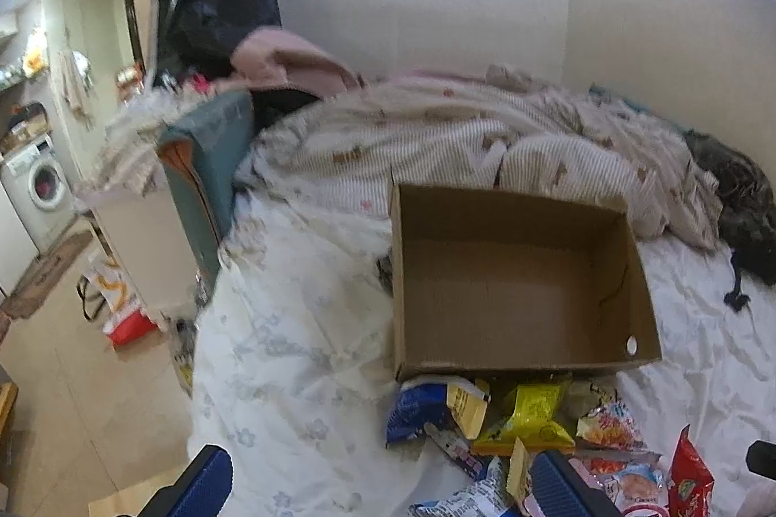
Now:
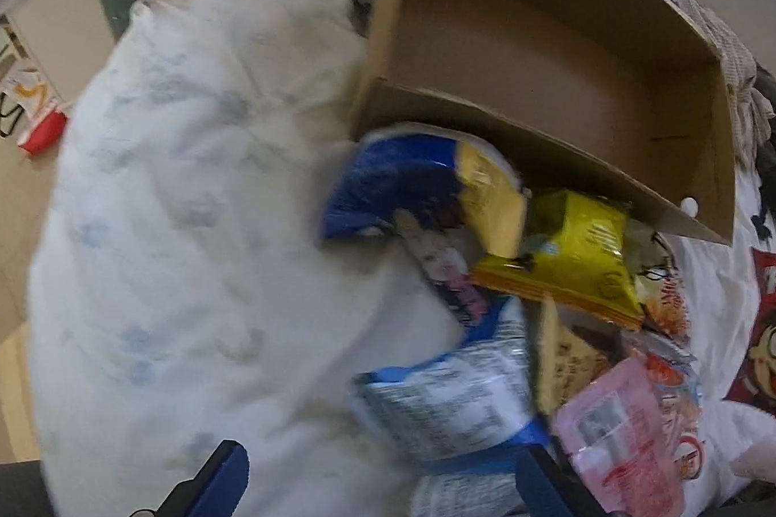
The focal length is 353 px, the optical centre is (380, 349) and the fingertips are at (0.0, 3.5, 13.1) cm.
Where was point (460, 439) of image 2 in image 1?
out of view
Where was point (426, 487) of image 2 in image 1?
out of view
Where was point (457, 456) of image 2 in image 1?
out of view
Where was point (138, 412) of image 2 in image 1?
out of view
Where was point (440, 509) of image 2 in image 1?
out of view
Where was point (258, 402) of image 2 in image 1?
out of view
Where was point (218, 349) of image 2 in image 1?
[333, 504]
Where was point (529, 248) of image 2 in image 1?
[499, 427]
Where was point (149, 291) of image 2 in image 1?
[289, 473]
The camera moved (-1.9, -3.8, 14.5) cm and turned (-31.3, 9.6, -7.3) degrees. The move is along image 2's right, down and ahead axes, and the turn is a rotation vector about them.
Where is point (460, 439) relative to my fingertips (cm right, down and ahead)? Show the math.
In image 1: out of view, so can't triangulate
Depth by eye ~ 12.9 cm
Right of the camera ~ 3.0 cm
Down from the camera ~ 3.5 cm
From the fingertips = (right, down, depth) - fingertips = (3.0, 3.5, 12.9) - (0.0, 3.5, 13.1) = (3.0, 0.0, -0.2) cm
Between the fingers? maybe
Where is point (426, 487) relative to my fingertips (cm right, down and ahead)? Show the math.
In image 1: out of view, so can't triangulate
Depth by eye ~ 15.1 cm
Right of the camera ~ 2.1 cm
Down from the camera ~ 6.3 cm
From the fingertips = (right, down, depth) - fingertips = (2.1, 6.3, 15.1) - (0.0, 3.5, 13.1) = (2.1, 2.8, 2.0) cm
Between the fingers? no
